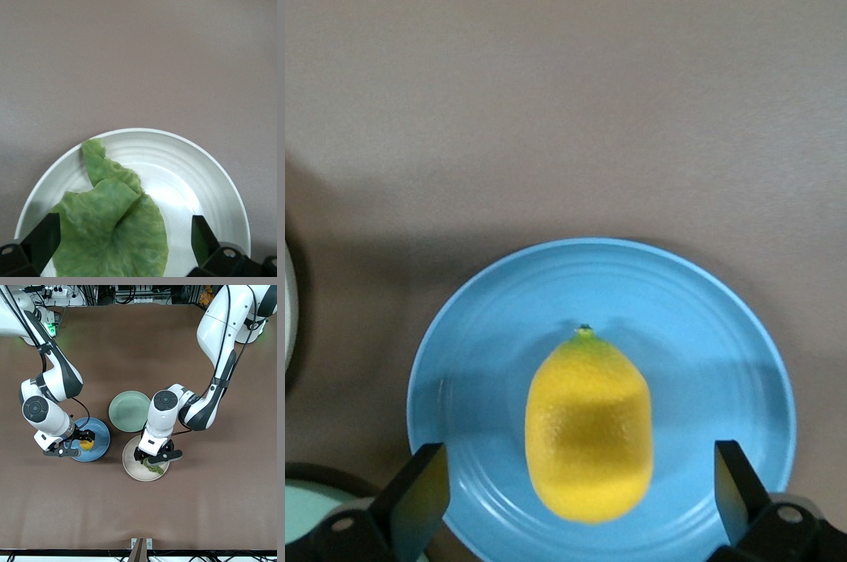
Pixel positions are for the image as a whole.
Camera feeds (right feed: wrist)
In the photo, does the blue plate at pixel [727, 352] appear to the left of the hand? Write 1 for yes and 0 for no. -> 0
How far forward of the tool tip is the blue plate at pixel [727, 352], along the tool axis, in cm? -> around 6.3 centimeters
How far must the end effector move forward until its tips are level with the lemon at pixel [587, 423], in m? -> around 0.021 meters
